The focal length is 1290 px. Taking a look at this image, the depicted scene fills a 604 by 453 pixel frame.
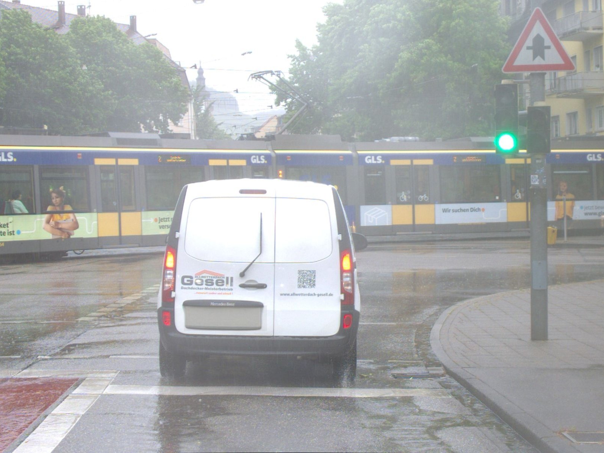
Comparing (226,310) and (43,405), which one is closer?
(43,405)

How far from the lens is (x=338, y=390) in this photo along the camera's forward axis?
10.9 meters

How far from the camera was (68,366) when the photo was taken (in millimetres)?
12128

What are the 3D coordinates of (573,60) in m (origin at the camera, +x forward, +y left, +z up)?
(14.73, -3.08, 1.87)

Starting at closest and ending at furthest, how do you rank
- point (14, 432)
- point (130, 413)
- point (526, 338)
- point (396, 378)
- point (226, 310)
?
point (14, 432) < point (130, 413) < point (226, 310) < point (396, 378) < point (526, 338)

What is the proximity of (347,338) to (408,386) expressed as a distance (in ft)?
2.13

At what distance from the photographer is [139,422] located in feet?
32.8

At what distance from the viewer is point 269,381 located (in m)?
10.8

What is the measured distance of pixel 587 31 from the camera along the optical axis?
38.7ft

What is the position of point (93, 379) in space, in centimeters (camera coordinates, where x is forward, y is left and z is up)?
(1099, 178, -130)

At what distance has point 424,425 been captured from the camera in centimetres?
935

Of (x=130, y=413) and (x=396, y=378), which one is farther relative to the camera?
(x=396, y=378)

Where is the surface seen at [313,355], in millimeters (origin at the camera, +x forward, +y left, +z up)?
(10639, -96, -1055)

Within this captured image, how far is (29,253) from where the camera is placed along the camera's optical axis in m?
33.1

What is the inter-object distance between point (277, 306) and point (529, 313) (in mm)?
8197

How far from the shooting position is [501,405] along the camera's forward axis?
991 cm

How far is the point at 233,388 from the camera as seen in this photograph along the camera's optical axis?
10620 mm

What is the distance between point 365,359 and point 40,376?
9.55 feet

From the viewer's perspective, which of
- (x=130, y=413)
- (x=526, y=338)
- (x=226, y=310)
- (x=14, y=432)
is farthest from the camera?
(x=526, y=338)

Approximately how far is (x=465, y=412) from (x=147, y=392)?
8.76 feet

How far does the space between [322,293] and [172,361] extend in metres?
1.37

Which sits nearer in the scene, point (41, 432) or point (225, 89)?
point (41, 432)

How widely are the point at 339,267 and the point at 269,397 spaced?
1215mm
